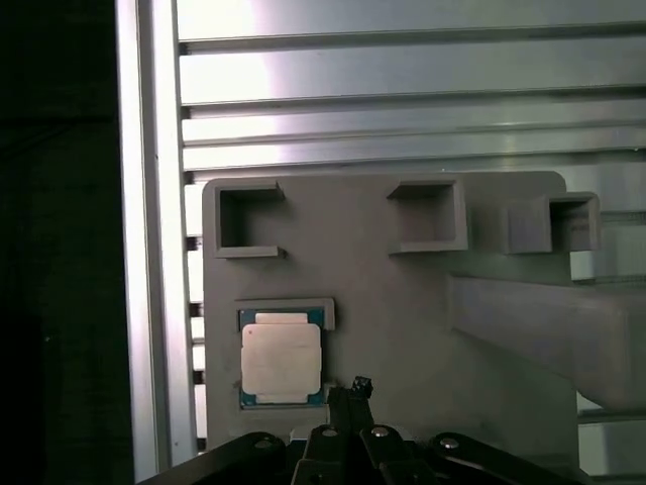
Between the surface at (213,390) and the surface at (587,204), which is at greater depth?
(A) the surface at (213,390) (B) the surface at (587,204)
(A) the surface at (213,390)
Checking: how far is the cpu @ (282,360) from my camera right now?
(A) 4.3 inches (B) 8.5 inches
(B) 8.5 inches
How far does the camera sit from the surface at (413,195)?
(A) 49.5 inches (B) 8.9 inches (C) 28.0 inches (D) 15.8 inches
(B) 8.9 inches
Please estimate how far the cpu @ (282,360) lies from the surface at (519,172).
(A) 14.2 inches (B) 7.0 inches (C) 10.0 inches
(B) 7.0 inches
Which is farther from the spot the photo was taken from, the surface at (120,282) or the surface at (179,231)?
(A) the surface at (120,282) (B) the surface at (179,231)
(A) the surface at (120,282)
